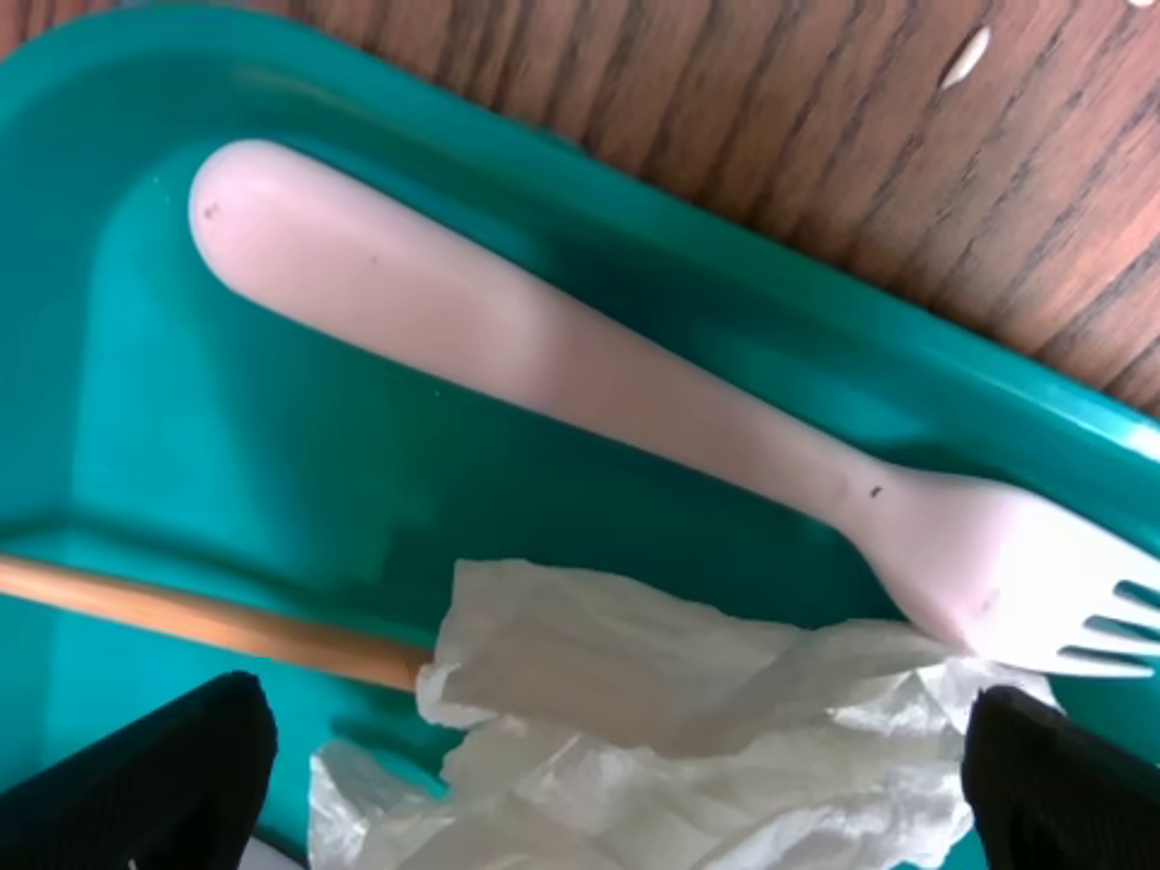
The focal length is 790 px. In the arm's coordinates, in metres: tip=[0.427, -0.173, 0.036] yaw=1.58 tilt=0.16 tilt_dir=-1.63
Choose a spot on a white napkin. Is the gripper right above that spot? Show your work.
White napkin: pixel (706, 740)
Spot straight below the gripper: (643, 589)
Offset right in the image ≈ 0.012 m
Offset up in the image ≈ -0.012 m
Image right, in the arm's axes = (cos(yaw), sin(yaw)) = (cos(1.58), sin(1.58)) = (-0.009, 1.000)
Image up, in the arm's axes = (-sin(yaw), cos(yaw)) = (-1.000, -0.009)
Move = offset right × image right + offset up × image up = 0.012 × (-0.009, 1.000) + (-0.012) × (-1.000, -0.009) = (0.012, 0.012) m
New position = tip + move = (0.427, -0.173) + (0.012, 0.012) = (0.439, -0.161) m
Distance to move = √(0.012² + 0.012²) = 0.017 m
Lined up (within 0.02 m)? 0.017 < 0.02, so yes
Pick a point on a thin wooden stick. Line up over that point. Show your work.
Thin wooden stick: pixel (373, 660)
Spot straight below the gripper: (643, 589)
Offset right in the image ≈ -0.043 m
Offset up in the image ≈ -0.017 m
Image right, in the arm's axes = (cos(yaw), sin(yaw)) = (cos(1.58), sin(1.58)) = (-0.009, 1.000)
Image up, in the arm's axes = (-sin(yaw), cos(yaw)) = (-1.000, -0.009)
Move = offset right × image right + offset up × image up = -0.043 × (-0.009, 1.000) + (-0.017) × (-1.000, -0.009) = (0.017, -0.043) m
New position = tip + move = (0.427, -0.173) + (0.017, -0.043) = (0.444, -0.216) m
Distance to move = √(0.017² + (-0.043)²) = 0.046 m
Lined up to begin with (within 0.02 m)? 0.046 ≥ 0.02, so no
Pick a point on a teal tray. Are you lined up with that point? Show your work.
Teal tray: pixel (170, 443)
Spot straight below the gripper: (643, 589)
Offset right in the image ≈ -0.081 m
Offset up in the image ≈ 0.014 m
Image right, in the arm's axes = (cos(yaw), sin(yaw)) = (cos(1.58), sin(1.58)) = (-0.009, 1.000)
Image up, in the arm's axes = (-sin(yaw), cos(yaw)) = (-1.000, -0.009)
Move = offset right × image right + offset up × image up = -0.081 × (-0.009, 1.000) + 0.014 × (-1.000, -0.009) = (-0.013, -0.081) m
New position = tip + move = (0.427, -0.173) + (-0.013, -0.081) = (0.414, -0.254) m
Distance to move = √((-0.013)² + (-0.081)²) = 0.082 m
Lined up (within 0.02 m)? 0.082 ≥ 0.02, so no
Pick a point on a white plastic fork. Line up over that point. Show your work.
White plastic fork: pixel (1001, 571)
Spot straight below the gripper: (643, 589)
Offset right in the image ≈ 0.049 m
Offset up in the image ≈ 0.010 m
Image right, in the arm's axes = (cos(yaw), sin(yaw)) = (cos(1.58), sin(1.58)) = (-0.009, 1.000)
Image up, in the arm's axes = (-sin(yaw), cos(yaw)) = (-1.000, -0.009)
Move = offset right × image right + offset up × image up = 0.049 × (-0.009, 1.000) + 0.010 × (-1.000, -0.009) = (-0.010, 0.049) m
New position = tip + move = (0.427, -0.173) + (-0.010, 0.049) = (0.417, -0.124) m
Distance to move = √((-0.010)² + 0.049²) = 0.050 m
Lined up to begin with (within 0.02 m)? 0.050 ≥ 0.02, so no
